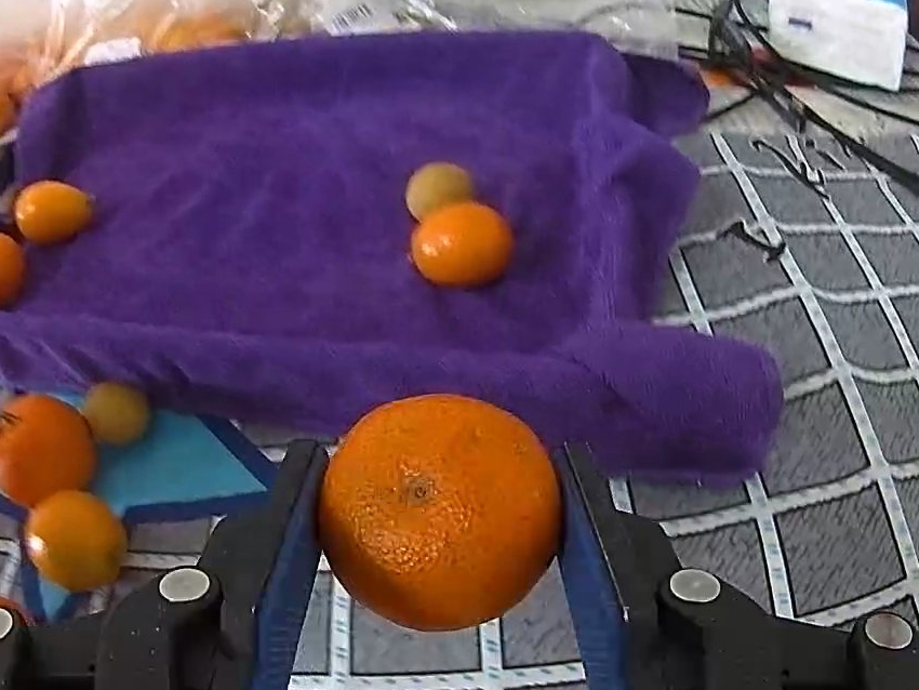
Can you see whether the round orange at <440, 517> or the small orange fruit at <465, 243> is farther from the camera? the small orange fruit
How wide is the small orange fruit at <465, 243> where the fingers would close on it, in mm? 37 millimetres or so.
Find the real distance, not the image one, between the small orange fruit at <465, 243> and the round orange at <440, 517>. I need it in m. Looks like 0.150 metres.
